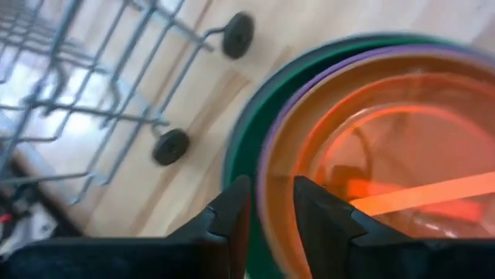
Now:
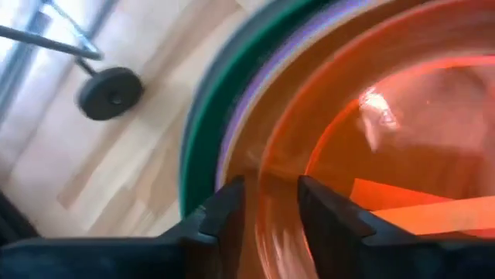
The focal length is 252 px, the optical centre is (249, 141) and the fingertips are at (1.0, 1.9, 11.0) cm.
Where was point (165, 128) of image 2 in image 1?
[206, 167]
